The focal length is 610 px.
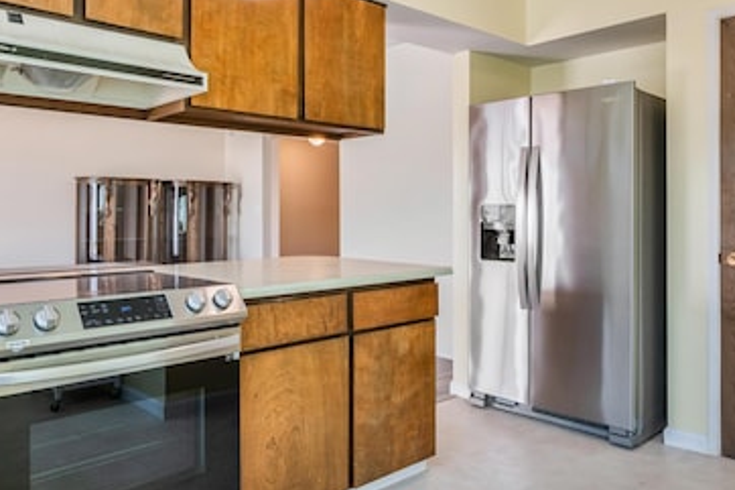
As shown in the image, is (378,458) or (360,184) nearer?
(378,458)

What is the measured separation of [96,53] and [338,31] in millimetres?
1262

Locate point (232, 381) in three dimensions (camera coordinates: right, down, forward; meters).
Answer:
(-0.45, 0.45, 2.00)

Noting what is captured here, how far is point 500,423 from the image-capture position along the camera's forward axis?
3.68 meters

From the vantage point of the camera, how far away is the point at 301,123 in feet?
9.13

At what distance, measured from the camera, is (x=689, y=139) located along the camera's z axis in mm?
3362

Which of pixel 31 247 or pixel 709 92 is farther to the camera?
pixel 31 247

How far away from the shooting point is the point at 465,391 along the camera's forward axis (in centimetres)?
412

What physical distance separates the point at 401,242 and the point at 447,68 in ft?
4.99

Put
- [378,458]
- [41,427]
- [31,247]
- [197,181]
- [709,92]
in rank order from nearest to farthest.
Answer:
1. [41,427]
2. [378,458]
3. [709,92]
4. [31,247]
5. [197,181]

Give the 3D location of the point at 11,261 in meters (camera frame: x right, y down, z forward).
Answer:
(-3.18, 0.15, 5.08)

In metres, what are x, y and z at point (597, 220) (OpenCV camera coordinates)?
(1.20, -0.14, 3.40)

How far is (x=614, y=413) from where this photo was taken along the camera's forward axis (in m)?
3.39

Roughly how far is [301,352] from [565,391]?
1.86 metres

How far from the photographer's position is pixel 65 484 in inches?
63.4

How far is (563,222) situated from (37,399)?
9.28 feet

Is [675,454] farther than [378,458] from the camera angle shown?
Yes

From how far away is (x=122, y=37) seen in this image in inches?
83.1

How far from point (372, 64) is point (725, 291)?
2.10 metres

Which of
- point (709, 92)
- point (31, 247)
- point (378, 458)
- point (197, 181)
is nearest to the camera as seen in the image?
point (378, 458)

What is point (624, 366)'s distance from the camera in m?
3.35

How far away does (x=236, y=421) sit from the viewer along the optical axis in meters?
2.03

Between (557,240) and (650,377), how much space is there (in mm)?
858
